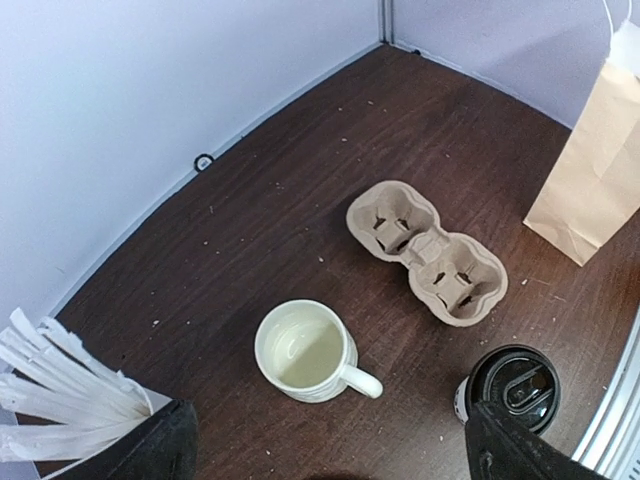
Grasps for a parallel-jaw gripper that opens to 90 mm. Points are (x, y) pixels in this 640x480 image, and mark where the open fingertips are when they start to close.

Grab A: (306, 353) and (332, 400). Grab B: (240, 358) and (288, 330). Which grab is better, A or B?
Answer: A

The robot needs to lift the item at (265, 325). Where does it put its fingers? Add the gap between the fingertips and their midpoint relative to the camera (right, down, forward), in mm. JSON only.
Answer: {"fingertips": [[278, 394], [357, 353]], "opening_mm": 90, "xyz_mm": [-11, 124, 319]}

